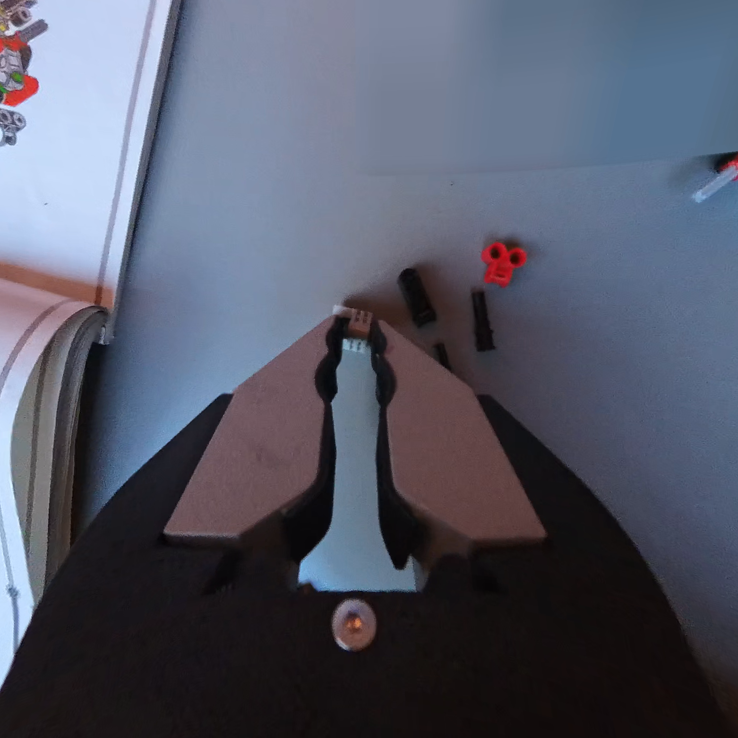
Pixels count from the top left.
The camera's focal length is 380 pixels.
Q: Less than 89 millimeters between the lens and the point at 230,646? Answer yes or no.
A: yes
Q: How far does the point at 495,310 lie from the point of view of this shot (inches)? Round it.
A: 6
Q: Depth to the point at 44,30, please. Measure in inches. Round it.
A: 5
